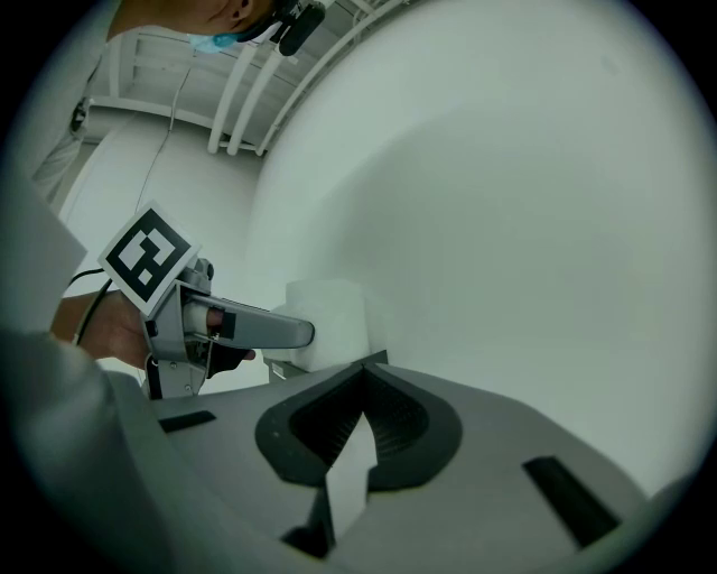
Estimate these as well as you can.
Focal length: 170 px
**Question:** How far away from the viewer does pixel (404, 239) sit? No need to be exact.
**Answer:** About 19 cm

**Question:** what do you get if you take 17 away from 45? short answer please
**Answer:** it's 28

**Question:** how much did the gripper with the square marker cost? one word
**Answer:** unknown

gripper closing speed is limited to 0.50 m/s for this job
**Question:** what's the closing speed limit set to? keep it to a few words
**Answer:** 0.50 m/s

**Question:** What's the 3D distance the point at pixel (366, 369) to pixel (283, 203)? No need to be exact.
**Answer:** About 61 cm

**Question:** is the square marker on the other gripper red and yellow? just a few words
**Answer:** no, it's black and white

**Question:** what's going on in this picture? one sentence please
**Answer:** a fisheye view from a gripper shows its grey jaws near a pale wall, with a person's hand in another gripper that has a black and white square marker on it.

